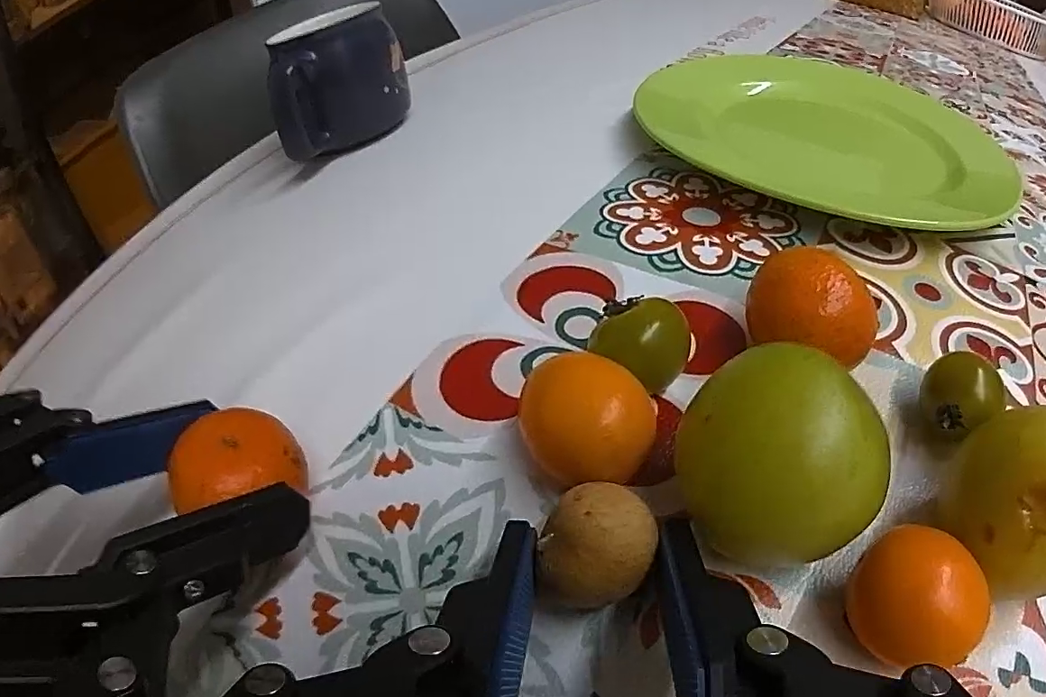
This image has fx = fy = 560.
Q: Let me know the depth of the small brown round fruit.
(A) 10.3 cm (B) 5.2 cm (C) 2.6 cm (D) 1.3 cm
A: (A) 10.3 cm
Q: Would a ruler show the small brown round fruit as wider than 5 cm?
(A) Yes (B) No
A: (B) No
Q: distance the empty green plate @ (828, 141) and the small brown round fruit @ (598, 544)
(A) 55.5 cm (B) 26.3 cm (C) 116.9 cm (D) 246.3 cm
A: (B) 26.3 cm
